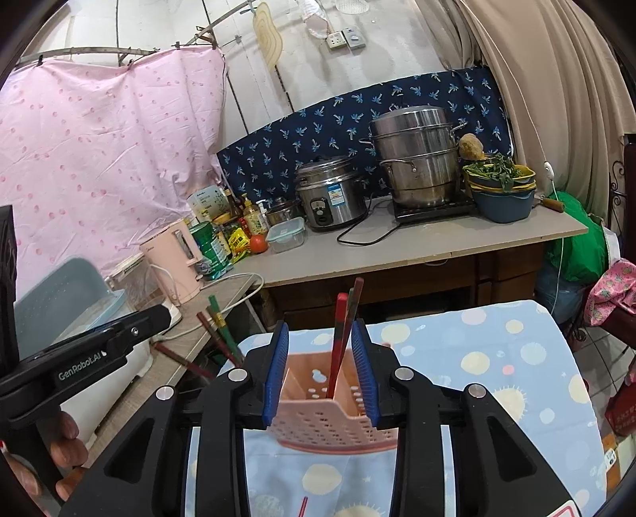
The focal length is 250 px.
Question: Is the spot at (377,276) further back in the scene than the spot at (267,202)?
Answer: No

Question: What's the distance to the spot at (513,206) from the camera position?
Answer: 52.6 cm

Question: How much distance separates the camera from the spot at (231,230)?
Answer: 105.5 cm

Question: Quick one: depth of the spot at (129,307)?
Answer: 43.5 cm

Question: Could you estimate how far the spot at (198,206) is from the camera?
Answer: 106.7 cm

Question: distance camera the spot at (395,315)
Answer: 107.8 cm

